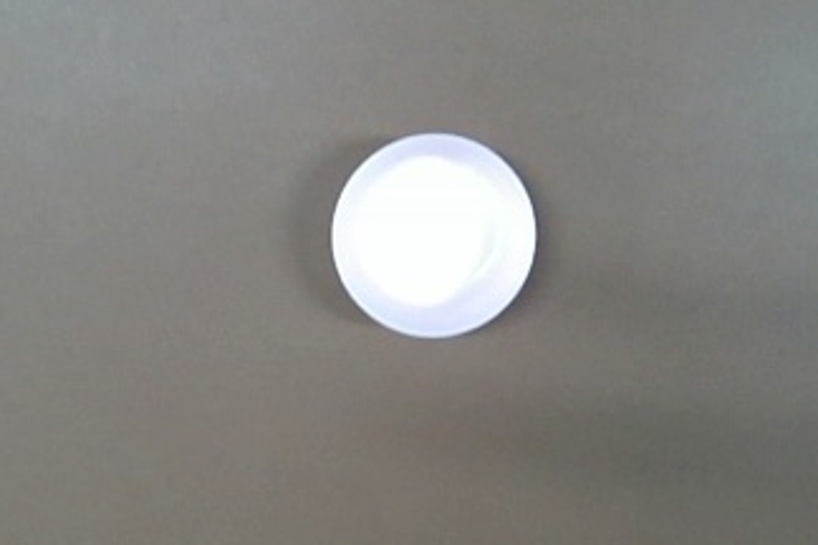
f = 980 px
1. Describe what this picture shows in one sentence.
A single round white object, like a shallow dish, sits on a plain grey-brown surface.
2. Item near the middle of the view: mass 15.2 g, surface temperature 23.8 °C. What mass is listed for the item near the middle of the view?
15.2 g
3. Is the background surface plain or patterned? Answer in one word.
Plain
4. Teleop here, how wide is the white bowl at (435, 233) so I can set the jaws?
Looks like 12.5 cm.
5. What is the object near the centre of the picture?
A round white dish-like object
